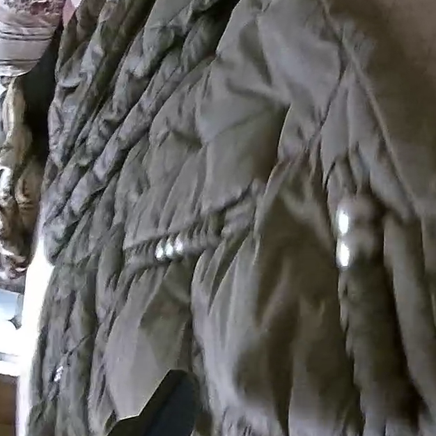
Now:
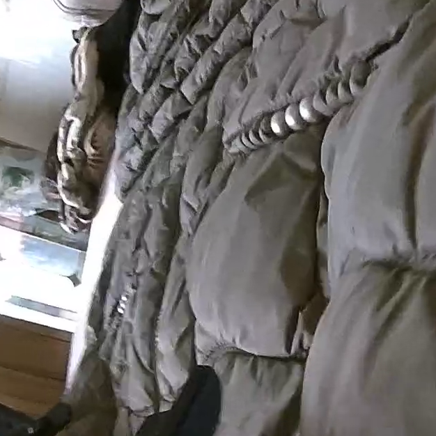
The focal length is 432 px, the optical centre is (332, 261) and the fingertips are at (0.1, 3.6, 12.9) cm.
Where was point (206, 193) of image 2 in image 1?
[114, 298]
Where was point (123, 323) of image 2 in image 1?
[61, 394]
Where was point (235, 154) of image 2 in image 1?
[133, 268]
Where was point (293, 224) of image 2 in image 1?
[176, 352]
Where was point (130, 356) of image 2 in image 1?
[70, 428]
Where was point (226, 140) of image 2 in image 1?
[126, 249]
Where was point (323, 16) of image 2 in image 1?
[198, 137]
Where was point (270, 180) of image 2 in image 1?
[156, 310]
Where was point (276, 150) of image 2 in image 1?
[160, 278]
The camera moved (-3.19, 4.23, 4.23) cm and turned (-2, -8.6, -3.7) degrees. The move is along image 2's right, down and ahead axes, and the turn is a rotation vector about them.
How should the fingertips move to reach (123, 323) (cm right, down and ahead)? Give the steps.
In image 1: (61, 394)
Lens distortion: too large to triangulate
Estimated depth ~ 28.6 cm
Right of the camera ~ -15.3 cm
Down from the camera ~ 4.5 cm
From the fingertips = (right, down, depth) - fingertips = (-15.3, 4.5, 28.6) - (0.1, 3.6, 12.9) = (-15.4, 0.9, 15.7) cm
Between the fingers? no
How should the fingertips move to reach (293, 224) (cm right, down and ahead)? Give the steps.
In image 1: (176, 352)
Lens distortion: large, but it mostly cancels out here
With the camera's turn undone = (176, 352) rotated by (2, 8.6, 3.7) degrees = (242, 325)
Shift in y = 325 - 224 = 101 px
Pixels from centre = 325 - 261 = 64 px
Depth = (focal length * move down - pixels from centre * move ahead) / shift = (432 * 4.23 - 64 * 4.23) / 101 = (1827.36 - 270.72) / 101 = 1556.64 / 101 = 15.4 cm
Right of the camera = (x - centre x) * depth / focal length = (293 - 332) * 15.4 / 432 = -1.4 cm
Down from the camera = (y - centre y) * depth / focal length = (224 - 261) * 15.4 / 432 = -1.3 cm
From the fingertips = (right, down, depth) - fingertips = (-1.4, -1.3, 15.4) - (0.1, 3.6, 12.9) = (-1.5, -4.9, 2.5) cm
Between the fingers? no
